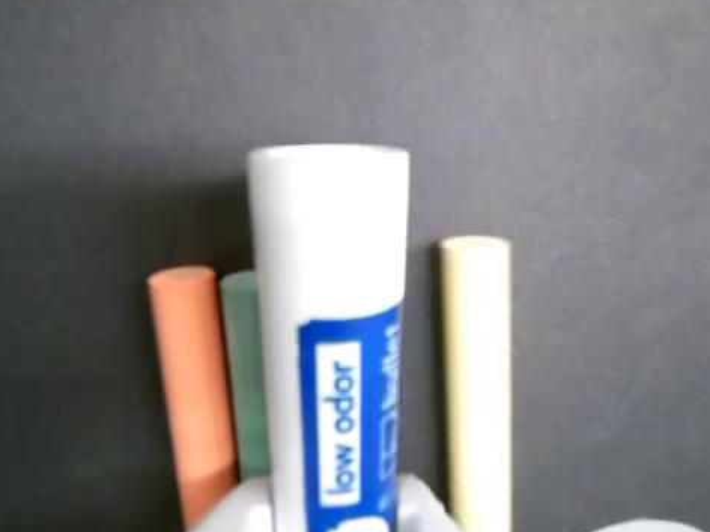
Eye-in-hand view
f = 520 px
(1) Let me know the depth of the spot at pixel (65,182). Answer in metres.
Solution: 0.075 m.
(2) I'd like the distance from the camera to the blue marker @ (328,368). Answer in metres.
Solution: 0.061 m.
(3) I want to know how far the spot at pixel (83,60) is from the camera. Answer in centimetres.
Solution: 7.0 cm.
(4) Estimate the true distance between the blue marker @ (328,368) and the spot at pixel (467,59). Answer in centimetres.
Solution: 4.5 cm.
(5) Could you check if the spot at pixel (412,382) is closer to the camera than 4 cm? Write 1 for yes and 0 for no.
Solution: 0
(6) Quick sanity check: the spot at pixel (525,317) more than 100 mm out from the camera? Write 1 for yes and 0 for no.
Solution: 0
